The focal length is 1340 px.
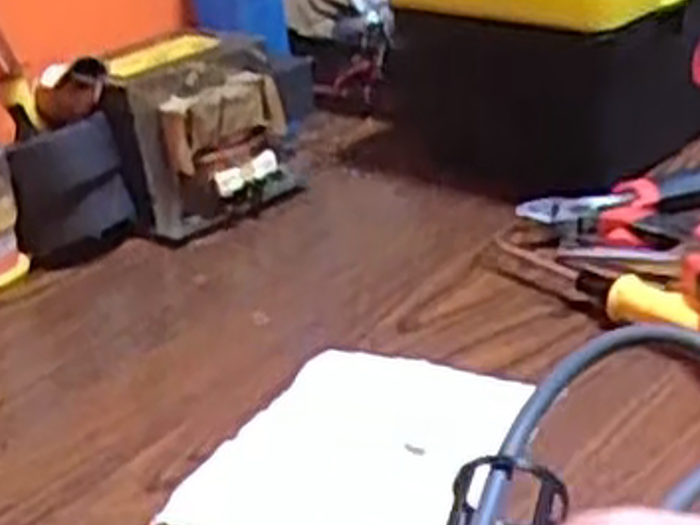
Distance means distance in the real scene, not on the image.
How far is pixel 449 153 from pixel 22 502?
1.259 ft

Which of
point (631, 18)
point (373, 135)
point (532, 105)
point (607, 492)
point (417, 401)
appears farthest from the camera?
point (373, 135)

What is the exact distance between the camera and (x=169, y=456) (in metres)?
0.50

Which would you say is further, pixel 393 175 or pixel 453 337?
pixel 393 175

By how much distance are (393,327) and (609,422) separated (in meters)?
0.12

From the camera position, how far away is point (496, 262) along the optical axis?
0.61 meters

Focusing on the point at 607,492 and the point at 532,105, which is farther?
the point at 532,105

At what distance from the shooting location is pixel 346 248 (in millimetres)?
678

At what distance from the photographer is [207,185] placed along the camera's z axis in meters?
0.68

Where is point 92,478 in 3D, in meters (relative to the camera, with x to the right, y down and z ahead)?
(-0.095, 0.080, 0.494)

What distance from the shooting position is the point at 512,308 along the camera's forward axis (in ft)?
1.90

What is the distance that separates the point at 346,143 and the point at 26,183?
206 millimetres

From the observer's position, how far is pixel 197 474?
48.8cm

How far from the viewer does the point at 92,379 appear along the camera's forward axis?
55.6 centimetres

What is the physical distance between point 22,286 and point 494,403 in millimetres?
252

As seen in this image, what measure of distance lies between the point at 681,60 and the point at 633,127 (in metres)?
0.05

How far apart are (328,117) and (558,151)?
13.7 centimetres

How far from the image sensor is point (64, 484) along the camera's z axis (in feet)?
1.62

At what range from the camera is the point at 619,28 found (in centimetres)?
62.6

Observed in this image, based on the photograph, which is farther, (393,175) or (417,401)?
(393,175)

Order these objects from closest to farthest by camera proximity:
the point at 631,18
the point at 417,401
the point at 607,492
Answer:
1. the point at 607,492
2. the point at 417,401
3. the point at 631,18

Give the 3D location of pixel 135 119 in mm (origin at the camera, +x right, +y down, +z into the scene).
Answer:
(-106, -70, 676)

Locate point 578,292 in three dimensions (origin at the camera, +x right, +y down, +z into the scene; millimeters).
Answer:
(99, 13, 576)
